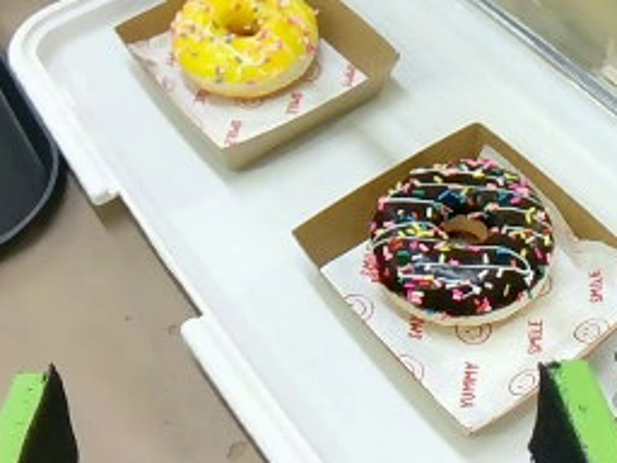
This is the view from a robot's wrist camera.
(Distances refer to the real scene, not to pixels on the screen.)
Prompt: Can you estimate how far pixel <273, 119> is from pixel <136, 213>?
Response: About 10.3 cm.

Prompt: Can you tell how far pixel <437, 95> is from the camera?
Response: I'd say 53.9 cm.

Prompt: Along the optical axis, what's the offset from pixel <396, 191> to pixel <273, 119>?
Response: Roughly 7.1 cm farther from the camera.

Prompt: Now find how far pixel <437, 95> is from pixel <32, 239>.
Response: Approximately 26.4 cm.

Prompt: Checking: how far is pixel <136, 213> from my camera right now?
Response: Close to 49.9 cm.

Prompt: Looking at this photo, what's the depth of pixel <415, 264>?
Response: About 43.9 cm from the camera.

